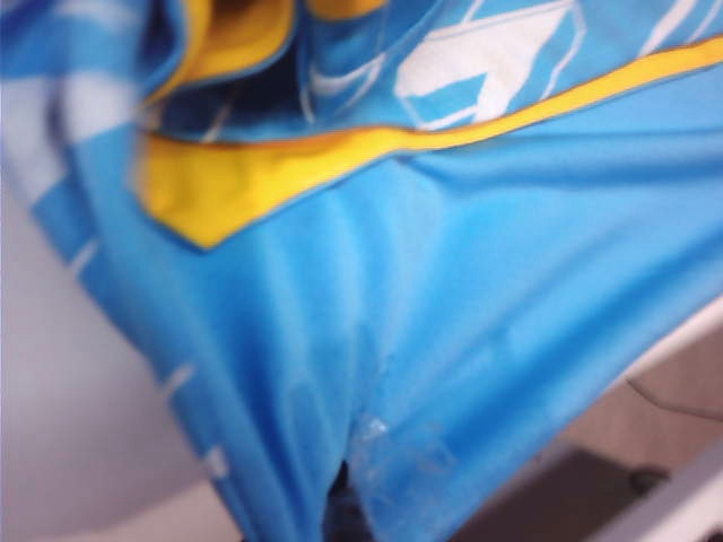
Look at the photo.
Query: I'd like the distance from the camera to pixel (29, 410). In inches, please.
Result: roughly 4.9 in
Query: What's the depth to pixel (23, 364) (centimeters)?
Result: roughly 12.2 cm
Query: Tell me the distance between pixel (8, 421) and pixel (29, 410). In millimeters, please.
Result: roughly 5 mm
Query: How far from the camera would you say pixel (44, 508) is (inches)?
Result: roughly 5.2 in
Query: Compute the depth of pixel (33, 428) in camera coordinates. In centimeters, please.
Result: roughly 12.6 cm
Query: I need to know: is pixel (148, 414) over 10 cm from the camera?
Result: yes
